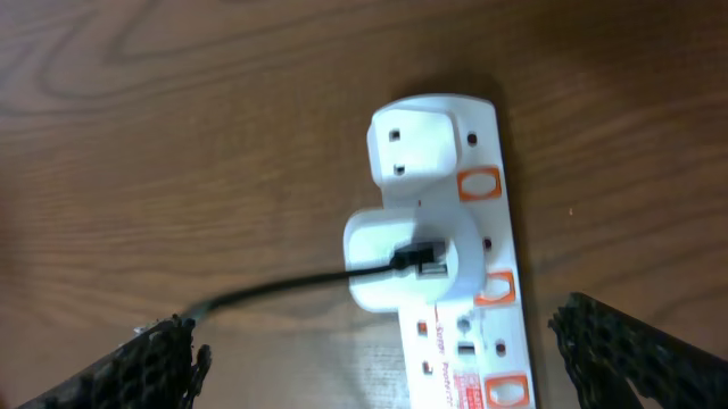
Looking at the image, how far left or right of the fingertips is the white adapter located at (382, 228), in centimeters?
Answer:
1.0 right
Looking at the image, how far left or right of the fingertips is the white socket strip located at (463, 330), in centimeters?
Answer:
5.5 right
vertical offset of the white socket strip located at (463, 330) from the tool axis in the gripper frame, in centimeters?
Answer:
7.3 down
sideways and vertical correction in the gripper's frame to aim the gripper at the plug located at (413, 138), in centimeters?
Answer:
2.7 right, 2.1 up
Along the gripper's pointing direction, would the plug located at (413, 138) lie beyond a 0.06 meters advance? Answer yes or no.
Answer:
yes
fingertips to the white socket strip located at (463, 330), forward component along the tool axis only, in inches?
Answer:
3.1
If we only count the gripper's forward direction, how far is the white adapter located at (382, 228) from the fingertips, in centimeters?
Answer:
8.2
